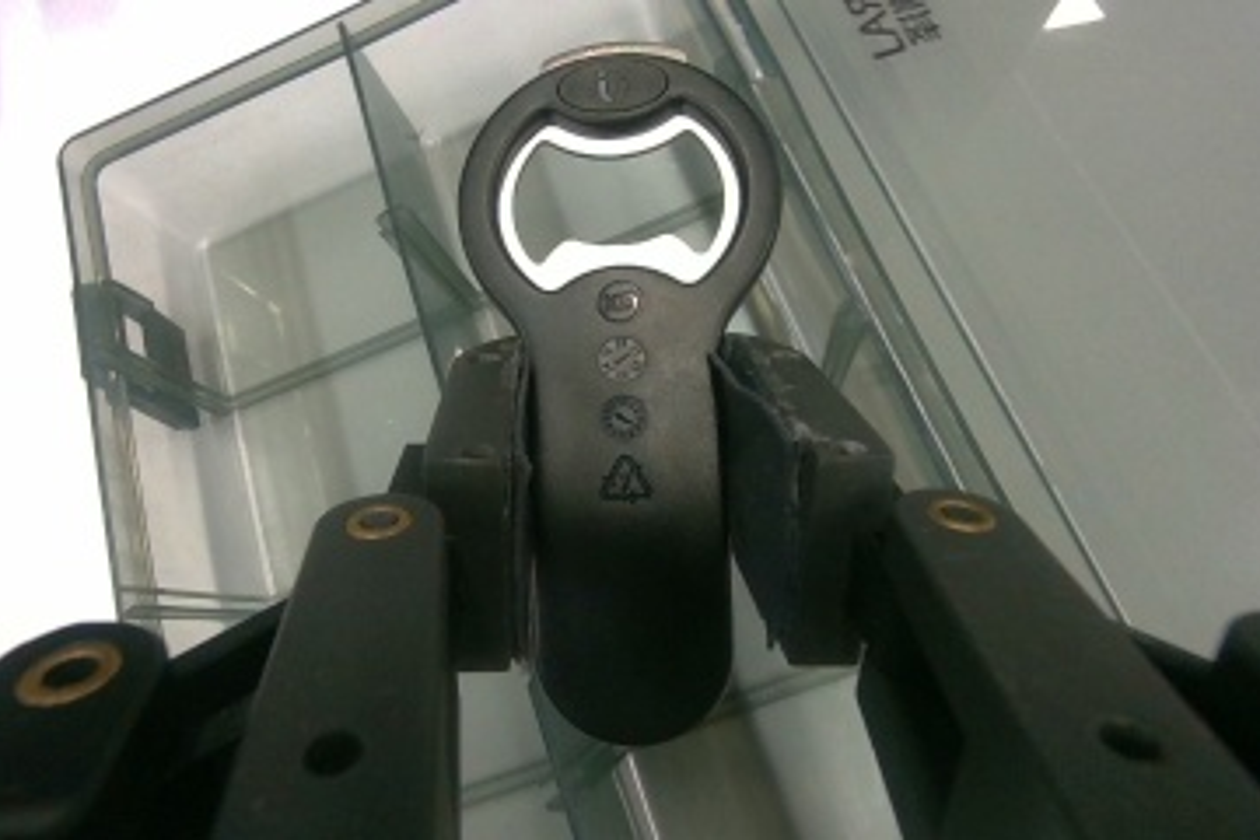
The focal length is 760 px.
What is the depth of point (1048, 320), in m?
0.143
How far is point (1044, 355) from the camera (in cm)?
14.1
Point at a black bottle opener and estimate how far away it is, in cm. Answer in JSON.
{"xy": [617, 309], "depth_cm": 9.4}
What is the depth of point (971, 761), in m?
0.057
